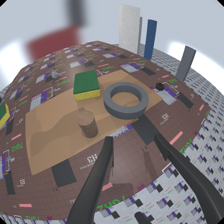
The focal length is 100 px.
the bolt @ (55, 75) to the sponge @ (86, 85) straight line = 20.2 cm
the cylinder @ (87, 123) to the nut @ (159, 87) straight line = 23.8 cm
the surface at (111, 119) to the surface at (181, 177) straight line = 127.9 cm
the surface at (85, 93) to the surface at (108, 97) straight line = 6.2 cm
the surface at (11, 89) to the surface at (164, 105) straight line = 80.0 cm
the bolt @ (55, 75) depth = 32.4 cm
